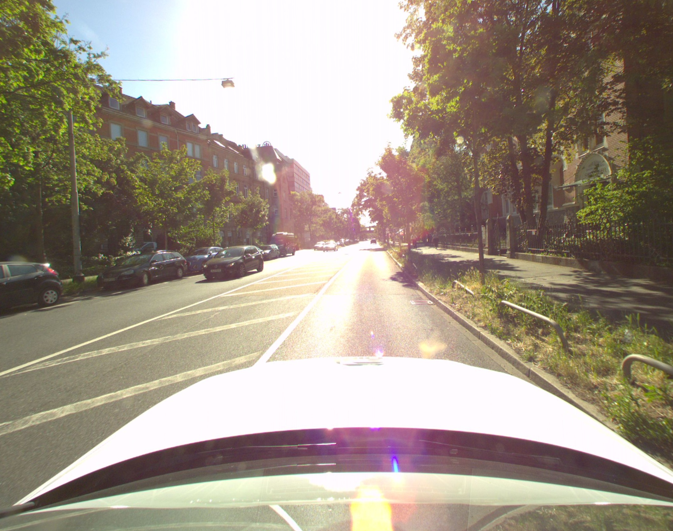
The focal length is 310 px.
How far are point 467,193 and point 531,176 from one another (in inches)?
1071

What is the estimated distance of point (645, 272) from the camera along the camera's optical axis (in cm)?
684

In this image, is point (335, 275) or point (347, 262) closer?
point (335, 275)

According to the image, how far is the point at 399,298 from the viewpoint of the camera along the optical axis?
8.24m

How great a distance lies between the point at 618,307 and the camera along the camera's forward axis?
4.89 meters

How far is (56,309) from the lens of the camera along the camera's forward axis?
9412 mm

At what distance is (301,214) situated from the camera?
78.6 metres

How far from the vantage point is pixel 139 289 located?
13210mm

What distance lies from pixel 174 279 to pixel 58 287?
578 centimetres

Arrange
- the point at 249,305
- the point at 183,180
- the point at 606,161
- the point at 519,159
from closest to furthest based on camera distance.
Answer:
the point at 249,305
the point at 519,159
the point at 606,161
the point at 183,180

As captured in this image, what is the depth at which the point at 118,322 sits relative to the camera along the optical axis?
269 inches

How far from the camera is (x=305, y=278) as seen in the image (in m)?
12.8

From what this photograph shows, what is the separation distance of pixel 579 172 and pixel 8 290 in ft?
76.6

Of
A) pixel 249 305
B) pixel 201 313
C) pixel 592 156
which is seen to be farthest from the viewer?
pixel 592 156

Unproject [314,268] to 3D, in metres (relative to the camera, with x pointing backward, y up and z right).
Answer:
(-17.45, -0.11, -1.15)

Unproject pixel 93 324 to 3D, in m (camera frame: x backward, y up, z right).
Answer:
(-6.86, -1.17, -5.00)

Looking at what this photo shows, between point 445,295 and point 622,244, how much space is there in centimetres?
530

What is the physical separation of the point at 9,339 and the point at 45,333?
45 centimetres

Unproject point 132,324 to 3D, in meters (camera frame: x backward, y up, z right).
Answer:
(-6.64, -1.14, -4.08)

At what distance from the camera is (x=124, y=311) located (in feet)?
26.4

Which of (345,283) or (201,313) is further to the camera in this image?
(345,283)

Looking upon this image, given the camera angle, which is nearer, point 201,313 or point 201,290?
point 201,313

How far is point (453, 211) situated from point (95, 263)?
111 ft
